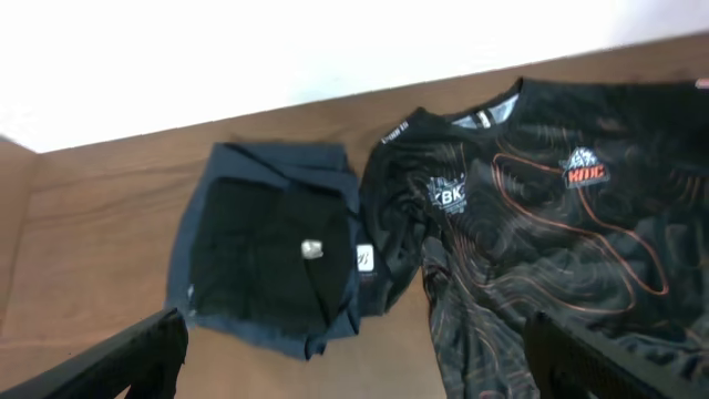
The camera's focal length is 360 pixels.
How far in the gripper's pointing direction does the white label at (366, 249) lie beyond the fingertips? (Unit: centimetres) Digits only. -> 37.9
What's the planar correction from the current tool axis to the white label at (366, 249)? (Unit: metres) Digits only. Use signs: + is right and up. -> [+0.013, -0.231]
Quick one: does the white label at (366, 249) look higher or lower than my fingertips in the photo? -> higher
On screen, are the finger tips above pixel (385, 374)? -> yes
